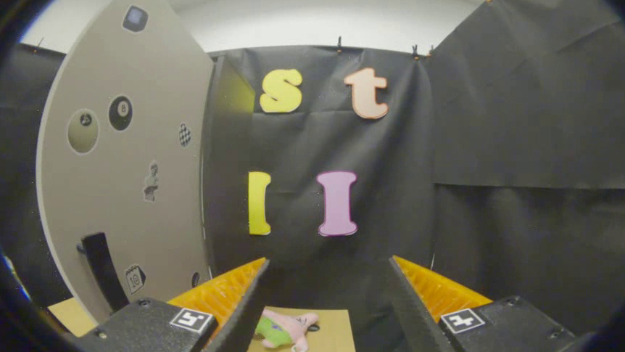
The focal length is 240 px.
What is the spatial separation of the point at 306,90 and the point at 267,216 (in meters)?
0.650

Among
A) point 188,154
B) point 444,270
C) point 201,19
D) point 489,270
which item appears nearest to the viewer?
point 188,154

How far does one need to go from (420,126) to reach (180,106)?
0.922 meters

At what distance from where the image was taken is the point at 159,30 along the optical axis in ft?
0.741

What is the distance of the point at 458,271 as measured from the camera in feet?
2.367

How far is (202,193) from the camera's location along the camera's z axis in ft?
1.468

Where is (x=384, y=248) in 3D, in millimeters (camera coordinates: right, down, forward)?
(314, 367, 967)

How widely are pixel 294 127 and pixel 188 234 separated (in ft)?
2.358

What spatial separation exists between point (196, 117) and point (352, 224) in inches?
30.25

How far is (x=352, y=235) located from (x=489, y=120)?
0.739 m

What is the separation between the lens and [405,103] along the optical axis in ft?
3.101

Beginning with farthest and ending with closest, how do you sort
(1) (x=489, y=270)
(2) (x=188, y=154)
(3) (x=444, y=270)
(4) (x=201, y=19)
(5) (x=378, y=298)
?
(4) (x=201, y=19)
(5) (x=378, y=298)
(3) (x=444, y=270)
(1) (x=489, y=270)
(2) (x=188, y=154)

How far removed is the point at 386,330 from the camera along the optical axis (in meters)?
0.980

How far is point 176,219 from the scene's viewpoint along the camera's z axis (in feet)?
1.172

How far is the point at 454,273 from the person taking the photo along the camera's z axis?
74.5cm

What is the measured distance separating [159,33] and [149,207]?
297 millimetres

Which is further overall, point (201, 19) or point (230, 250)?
point (201, 19)

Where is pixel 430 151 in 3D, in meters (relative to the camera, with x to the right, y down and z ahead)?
(0.505, -0.123, 0.930)

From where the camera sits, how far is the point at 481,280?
58.6cm

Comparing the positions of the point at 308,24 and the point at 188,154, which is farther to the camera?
the point at 308,24

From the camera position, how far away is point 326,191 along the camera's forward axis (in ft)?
3.178

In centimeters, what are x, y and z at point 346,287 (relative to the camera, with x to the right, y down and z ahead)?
(15.3, 59.2, 98.6)

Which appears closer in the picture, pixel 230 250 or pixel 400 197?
pixel 230 250
